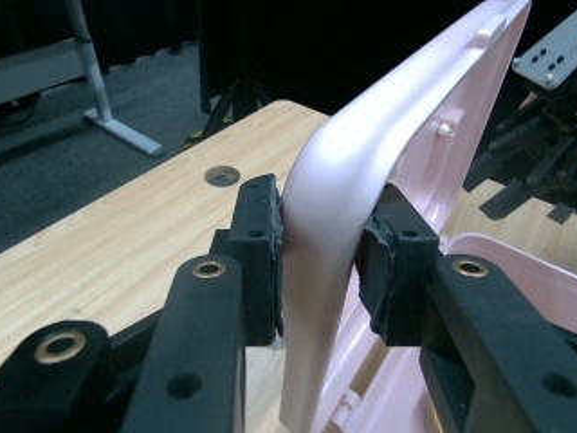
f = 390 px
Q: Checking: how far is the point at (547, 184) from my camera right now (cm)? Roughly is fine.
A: 32
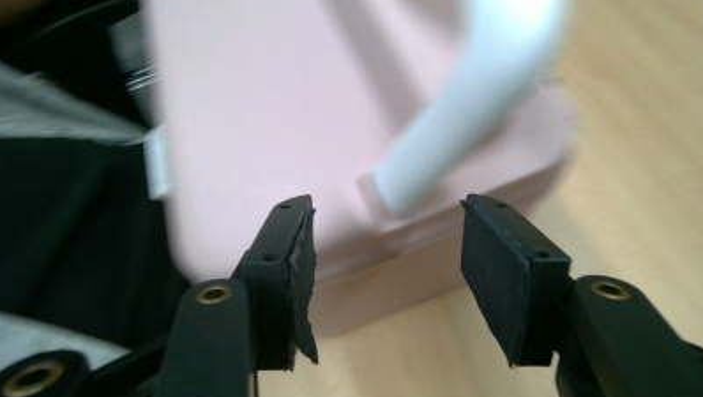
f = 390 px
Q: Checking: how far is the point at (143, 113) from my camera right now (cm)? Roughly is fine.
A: 38
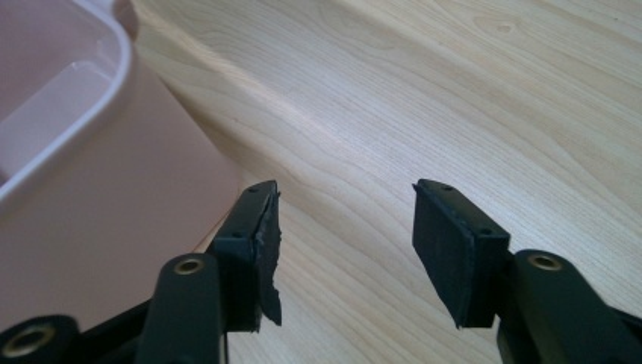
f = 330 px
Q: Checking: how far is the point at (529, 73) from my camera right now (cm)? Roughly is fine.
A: 23
